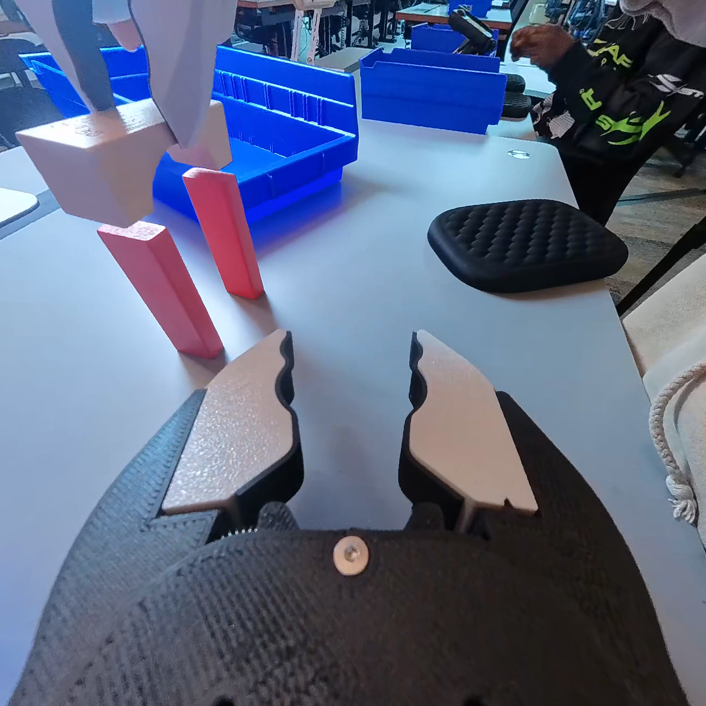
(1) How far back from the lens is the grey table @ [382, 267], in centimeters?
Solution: Approx. 28 cm.
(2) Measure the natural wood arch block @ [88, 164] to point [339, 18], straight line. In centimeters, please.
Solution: Approx. 570 cm.
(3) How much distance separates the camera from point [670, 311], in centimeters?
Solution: Approx. 22 cm.
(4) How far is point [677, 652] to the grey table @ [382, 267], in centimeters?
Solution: Approx. 28 cm.
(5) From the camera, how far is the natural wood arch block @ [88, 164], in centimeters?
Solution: Approx. 11 cm.
